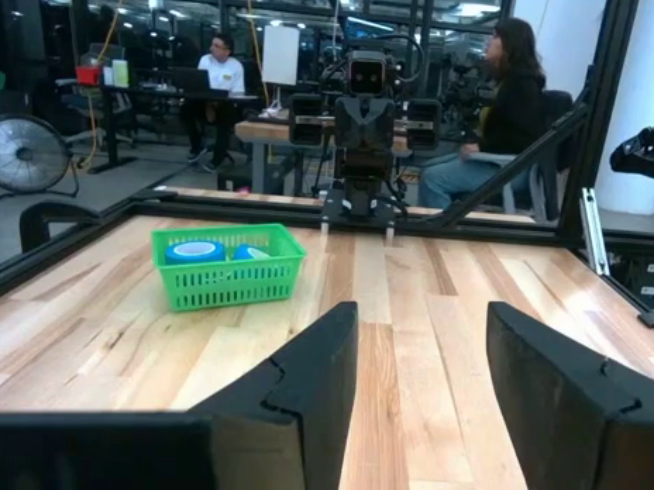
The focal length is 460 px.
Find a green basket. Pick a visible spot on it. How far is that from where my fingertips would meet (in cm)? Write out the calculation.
Where the fingertips would meet: at (425, 320), depth: about 11.0 cm
Green basket: at (229, 283), depth: about 47.4 cm
Forward = object depth - fingertip depth = 47.4 - 11.0 = 36.4 cm
Right of the fingertips: about -17.0 cm
Down from the fingertips: about 2.5 cm
Distance = sqrt(forward^2 + right^2 + down^2) = sqrt(36.4^2 + (-17.0)^2 + 2.5^2) = 40.3 cm
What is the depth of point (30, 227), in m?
0.611
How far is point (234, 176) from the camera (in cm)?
261.7
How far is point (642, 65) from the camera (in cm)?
416.6
